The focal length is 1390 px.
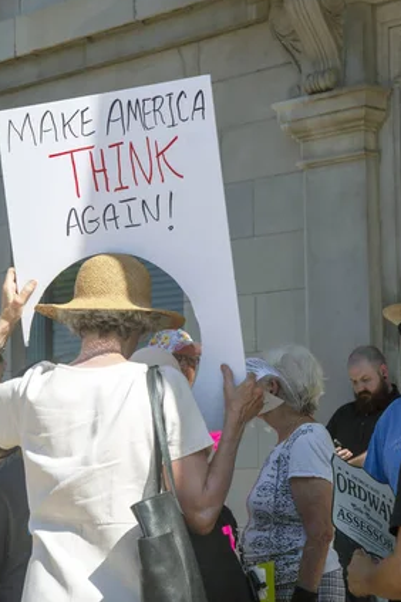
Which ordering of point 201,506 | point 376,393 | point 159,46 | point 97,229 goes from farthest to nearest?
point 159,46
point 376,393
point 97,229
point 201,506

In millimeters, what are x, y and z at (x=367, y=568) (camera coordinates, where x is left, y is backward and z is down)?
(-394, -3303, 633)

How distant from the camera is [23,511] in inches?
151

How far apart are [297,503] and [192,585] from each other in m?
1.47

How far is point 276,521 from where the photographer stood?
452cm

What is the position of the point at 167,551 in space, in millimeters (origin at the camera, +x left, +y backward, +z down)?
(72, -2991, 538)

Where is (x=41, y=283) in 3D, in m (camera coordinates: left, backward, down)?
(0.41, -3.63, -0.05)

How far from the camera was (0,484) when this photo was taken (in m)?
3.84

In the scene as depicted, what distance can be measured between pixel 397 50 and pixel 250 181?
116cm

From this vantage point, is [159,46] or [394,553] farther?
[159,46]

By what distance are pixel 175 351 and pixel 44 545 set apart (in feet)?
4.71

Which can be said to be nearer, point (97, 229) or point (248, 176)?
point (97, 229)

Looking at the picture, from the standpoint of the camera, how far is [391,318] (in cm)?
479

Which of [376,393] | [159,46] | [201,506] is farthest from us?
[159,46]

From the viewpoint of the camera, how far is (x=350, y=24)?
7.48 metres

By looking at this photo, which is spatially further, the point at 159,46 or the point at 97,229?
the point at 159,46

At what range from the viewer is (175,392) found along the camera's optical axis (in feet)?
10.3

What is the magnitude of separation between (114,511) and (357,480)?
739 millimetres

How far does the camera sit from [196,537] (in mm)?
3100

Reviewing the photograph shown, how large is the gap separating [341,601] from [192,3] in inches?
182

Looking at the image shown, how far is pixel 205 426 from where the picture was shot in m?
3.14

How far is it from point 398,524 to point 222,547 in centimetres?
40

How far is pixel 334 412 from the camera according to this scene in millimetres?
7357
